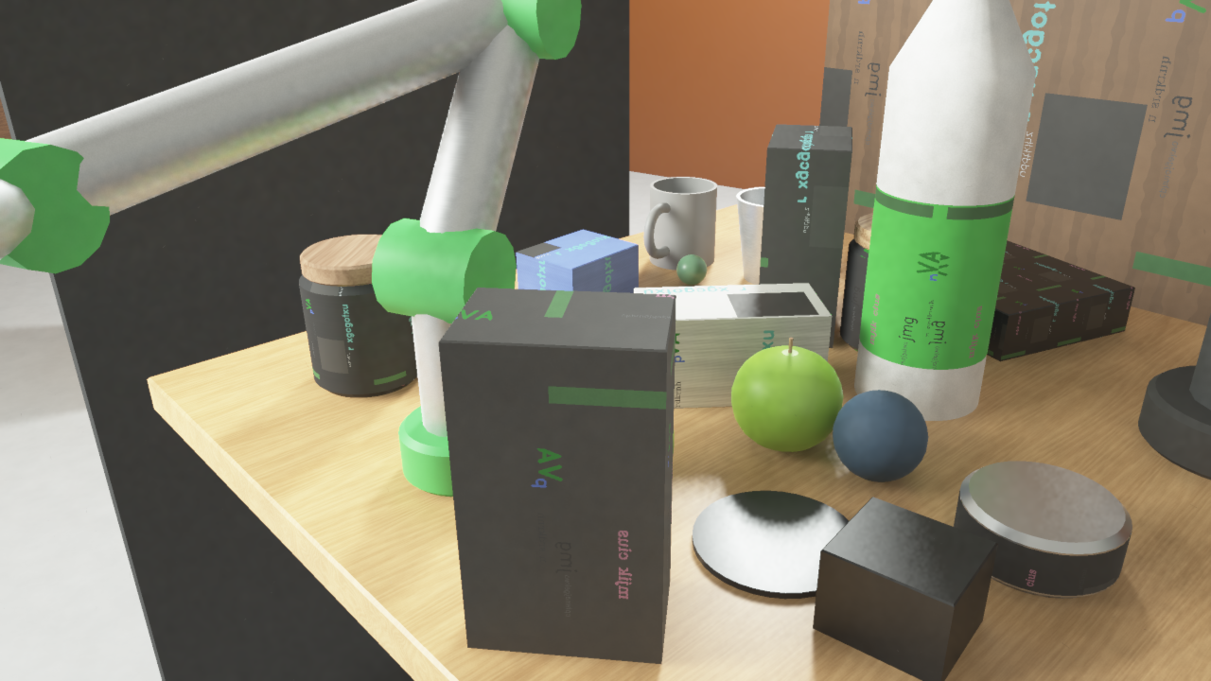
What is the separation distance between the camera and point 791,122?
11.535ft

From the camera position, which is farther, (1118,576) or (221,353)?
(221,353)

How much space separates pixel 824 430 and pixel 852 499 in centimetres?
4.8

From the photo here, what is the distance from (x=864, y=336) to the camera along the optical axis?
661 mm

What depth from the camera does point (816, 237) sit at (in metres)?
0.721

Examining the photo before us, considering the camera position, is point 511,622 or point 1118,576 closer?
point 511,622

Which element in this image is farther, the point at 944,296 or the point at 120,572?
the point at 120,572

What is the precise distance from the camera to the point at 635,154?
398.2cm

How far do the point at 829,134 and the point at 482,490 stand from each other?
1.540ft

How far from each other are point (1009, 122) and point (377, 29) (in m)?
0.378

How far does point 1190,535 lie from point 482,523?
40.2cm

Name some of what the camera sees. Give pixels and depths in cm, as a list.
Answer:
- mug (680,220): 90.8 cm

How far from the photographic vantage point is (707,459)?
0.602m

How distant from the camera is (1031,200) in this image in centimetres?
104.8

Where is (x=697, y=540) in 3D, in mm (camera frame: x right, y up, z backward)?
(52, -112, -516)

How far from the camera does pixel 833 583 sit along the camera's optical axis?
17.23 inches

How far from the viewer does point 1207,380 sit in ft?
1.912

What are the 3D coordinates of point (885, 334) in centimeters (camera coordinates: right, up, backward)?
(19.3, 0.4, -63.7)
